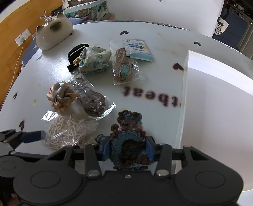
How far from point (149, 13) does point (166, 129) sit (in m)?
1.215

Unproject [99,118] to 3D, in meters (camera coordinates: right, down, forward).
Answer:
(-0.051, 0.014, 0.200)

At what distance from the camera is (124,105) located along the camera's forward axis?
225 millimetres

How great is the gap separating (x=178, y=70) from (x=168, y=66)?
2.6 centimetres

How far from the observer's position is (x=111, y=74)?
26.0 centimetres

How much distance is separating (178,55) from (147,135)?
23.2 centimetres

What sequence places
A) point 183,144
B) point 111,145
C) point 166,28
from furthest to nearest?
point 166,28 → point 183,144 → point 111,145

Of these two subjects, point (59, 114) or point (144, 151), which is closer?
point (144, 151)

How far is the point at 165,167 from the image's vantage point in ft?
0.198

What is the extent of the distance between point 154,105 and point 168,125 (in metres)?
0.046

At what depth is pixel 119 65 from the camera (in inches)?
9.67

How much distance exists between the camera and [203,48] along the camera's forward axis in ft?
0.966

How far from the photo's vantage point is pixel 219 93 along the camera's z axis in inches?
8.59

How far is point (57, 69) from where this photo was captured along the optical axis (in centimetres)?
29.0

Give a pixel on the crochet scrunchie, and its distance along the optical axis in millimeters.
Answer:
[129,139], 127 millimeters

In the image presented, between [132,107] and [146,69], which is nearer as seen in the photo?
[132,107]

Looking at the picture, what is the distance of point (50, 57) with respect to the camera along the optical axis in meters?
0.325

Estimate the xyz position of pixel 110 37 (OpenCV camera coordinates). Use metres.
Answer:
(-0.063, -0.239, 0.333)
